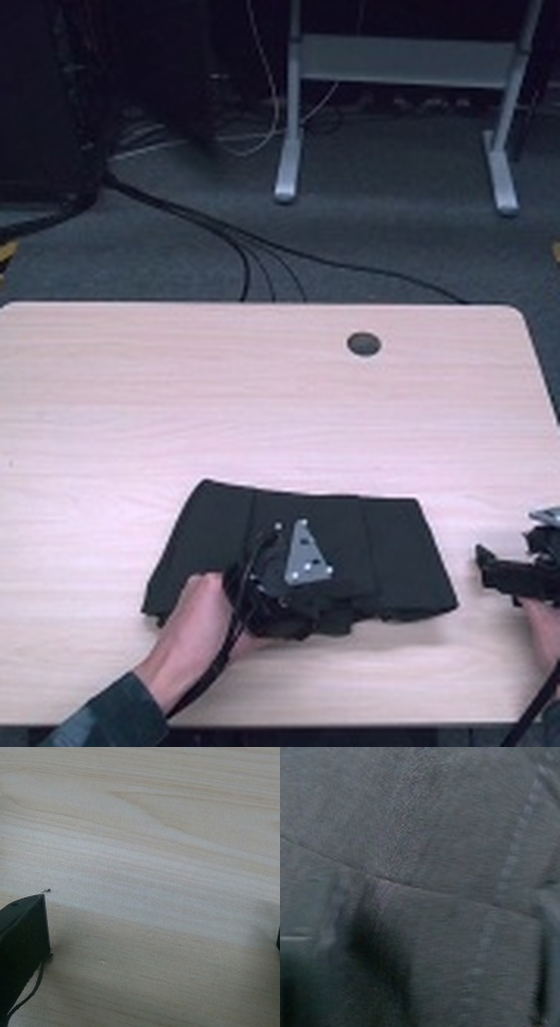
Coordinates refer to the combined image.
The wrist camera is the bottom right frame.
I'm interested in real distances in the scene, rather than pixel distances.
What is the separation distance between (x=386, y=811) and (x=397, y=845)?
0.015m

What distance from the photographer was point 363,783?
0.142m

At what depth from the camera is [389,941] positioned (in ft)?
0.359

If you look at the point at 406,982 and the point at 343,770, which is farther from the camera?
the point at 343,770

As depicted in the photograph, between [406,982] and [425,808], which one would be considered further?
[425,808]

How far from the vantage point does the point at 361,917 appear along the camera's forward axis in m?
0.118

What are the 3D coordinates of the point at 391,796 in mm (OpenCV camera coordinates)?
(-10, -30, 136)

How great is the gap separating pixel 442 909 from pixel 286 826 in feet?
0.216

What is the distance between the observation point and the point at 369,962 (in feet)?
0.363

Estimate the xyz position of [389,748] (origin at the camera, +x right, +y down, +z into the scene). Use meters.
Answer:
(-0.011, -0.051, 0.149)

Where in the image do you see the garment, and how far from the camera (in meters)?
[371, 778], 0.143 meters

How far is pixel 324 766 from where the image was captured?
0.489 feet

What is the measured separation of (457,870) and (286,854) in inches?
2.27

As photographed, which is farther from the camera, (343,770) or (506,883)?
(343,770)

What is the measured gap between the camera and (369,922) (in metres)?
0.116

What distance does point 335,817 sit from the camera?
0.136 meters

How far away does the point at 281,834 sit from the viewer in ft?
0.447
